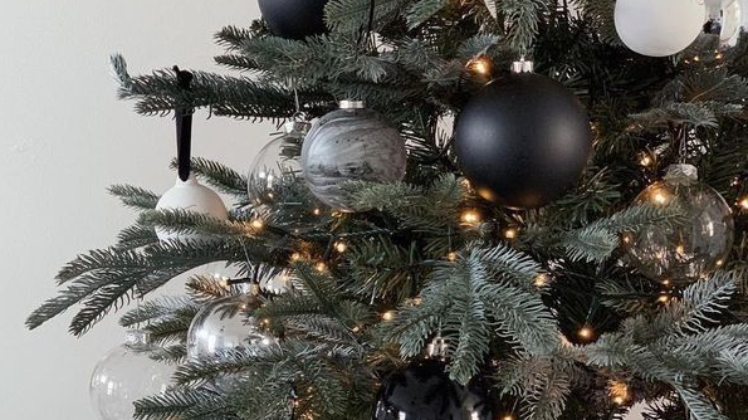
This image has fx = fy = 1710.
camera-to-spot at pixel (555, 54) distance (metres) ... 1.37
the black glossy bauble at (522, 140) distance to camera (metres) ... 1.20
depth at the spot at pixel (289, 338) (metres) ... 1.33
